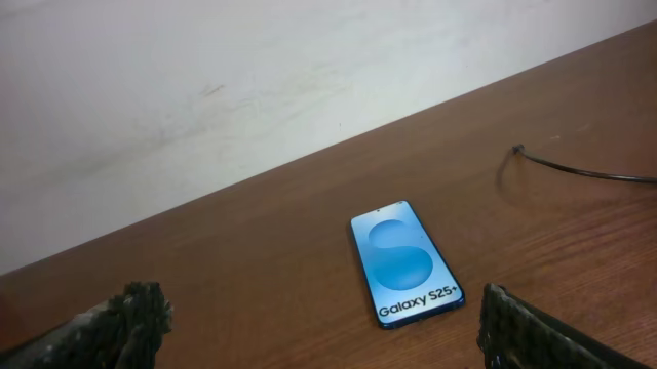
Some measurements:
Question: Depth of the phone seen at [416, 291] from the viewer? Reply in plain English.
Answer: 29.1 cm from the camera.

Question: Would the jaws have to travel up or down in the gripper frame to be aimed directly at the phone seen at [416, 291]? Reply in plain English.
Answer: Move down.

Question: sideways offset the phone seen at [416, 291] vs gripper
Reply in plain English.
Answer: Probably 7.6 cm right.

